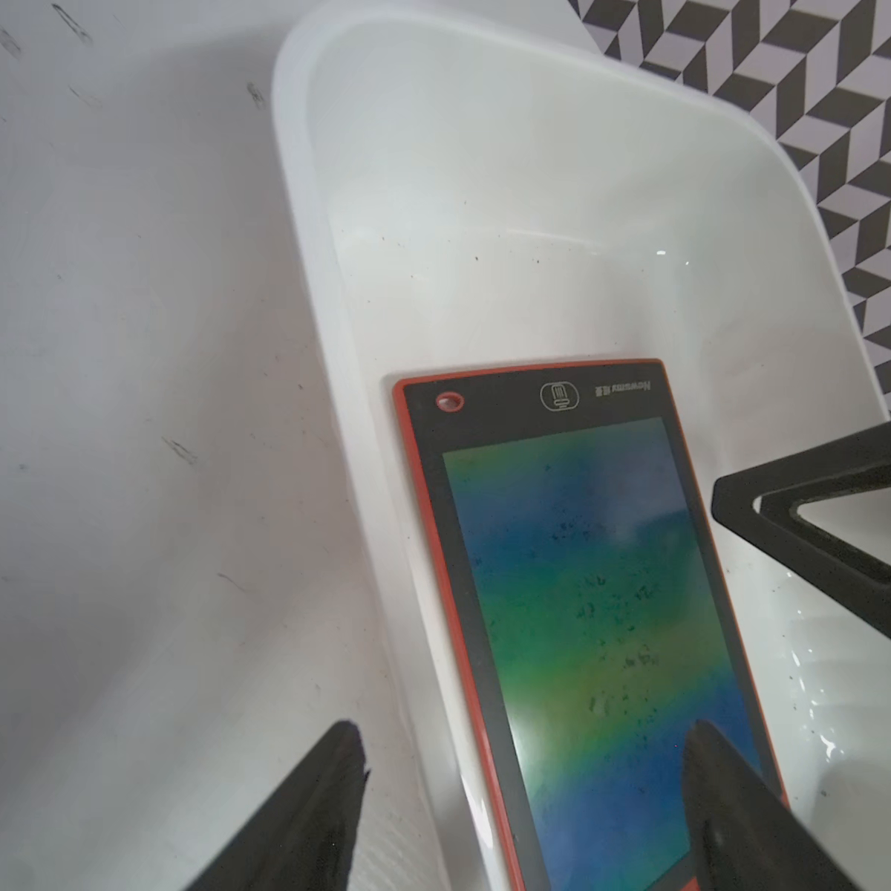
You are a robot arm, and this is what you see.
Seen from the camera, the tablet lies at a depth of nineteen centimetres.
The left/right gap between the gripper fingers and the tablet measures four centimetres right.
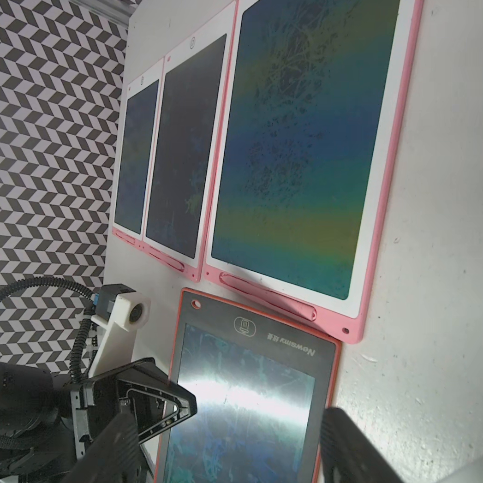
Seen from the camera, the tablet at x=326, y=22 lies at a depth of twenty-two centimetres.
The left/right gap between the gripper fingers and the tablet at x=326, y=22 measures nine centimetres right.
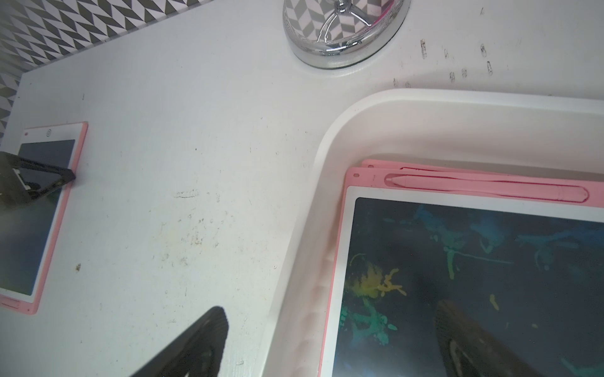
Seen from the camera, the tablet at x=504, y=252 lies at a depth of fourteen centimetres.
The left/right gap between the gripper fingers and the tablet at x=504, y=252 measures thirteen centimetres right.
